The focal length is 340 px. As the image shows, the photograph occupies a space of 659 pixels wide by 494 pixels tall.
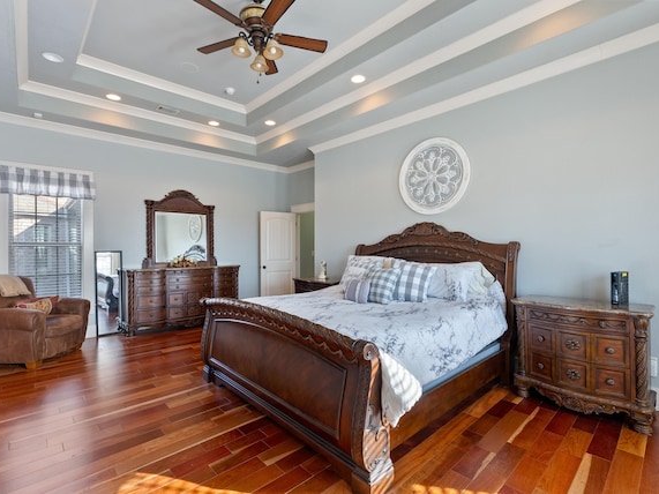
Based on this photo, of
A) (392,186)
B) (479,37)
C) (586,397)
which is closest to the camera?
(586,397)

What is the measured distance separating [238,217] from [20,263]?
10.4ft

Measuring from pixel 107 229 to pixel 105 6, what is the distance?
3.05 metres

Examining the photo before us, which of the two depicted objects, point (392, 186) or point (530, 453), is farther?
point (392, 186)

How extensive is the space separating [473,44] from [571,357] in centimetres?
273

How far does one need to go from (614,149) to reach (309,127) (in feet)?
11.1

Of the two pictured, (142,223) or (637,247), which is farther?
(142,223)

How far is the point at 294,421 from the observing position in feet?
7.19

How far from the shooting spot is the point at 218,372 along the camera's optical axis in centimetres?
305

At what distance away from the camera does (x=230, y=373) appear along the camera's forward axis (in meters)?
2.86

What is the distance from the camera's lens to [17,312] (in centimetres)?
345

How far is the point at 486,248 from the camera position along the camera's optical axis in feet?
11.4

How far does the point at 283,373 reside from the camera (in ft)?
7.52

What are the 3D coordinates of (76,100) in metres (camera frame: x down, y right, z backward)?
(-1.83, -3.17, -4.18)

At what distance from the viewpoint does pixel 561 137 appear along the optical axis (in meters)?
3.09

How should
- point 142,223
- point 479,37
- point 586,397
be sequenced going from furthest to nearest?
point 142,223
point 479,37
point 586,397

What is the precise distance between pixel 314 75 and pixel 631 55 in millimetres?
2865

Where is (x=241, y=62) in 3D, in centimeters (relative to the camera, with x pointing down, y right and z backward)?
(-205, -98, -376)

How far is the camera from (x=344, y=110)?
14.1ft

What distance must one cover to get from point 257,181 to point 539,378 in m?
5.45

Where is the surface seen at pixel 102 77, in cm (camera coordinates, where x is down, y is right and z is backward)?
(-197, -265, -390)

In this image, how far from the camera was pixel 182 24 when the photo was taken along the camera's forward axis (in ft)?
10.3

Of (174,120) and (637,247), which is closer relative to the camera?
(637,247)
